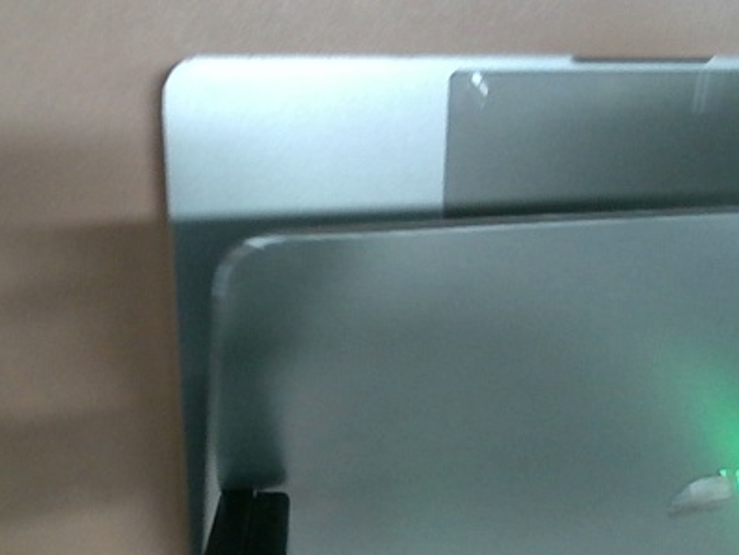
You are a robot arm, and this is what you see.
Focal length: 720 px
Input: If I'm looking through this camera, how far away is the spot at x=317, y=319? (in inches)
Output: 6.5 in.
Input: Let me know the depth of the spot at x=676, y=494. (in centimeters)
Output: 24.4 cm.
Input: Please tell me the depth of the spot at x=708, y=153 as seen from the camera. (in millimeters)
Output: 256 mm.
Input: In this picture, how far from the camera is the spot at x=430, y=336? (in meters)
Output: 0.178 m.
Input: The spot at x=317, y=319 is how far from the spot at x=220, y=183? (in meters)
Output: 0.058 m.
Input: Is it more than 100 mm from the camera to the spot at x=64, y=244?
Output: Yes.
